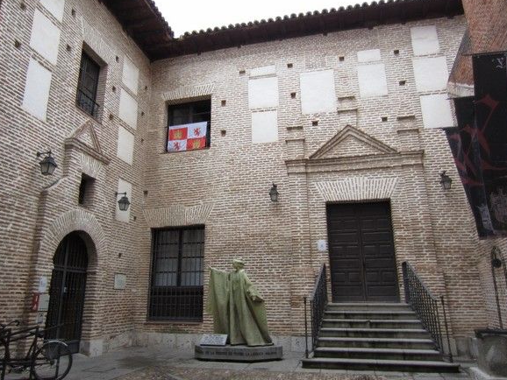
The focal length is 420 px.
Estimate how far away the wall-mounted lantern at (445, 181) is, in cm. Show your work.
Edge pixels: (445, 170), (445, 190)
Real size ≈ 42.5 cm
Size in pixels = 190 - 170 = 20 px
Depth = focal length × real size / size in pixels = 420 × 42.5 / 20 = 892.5 cm
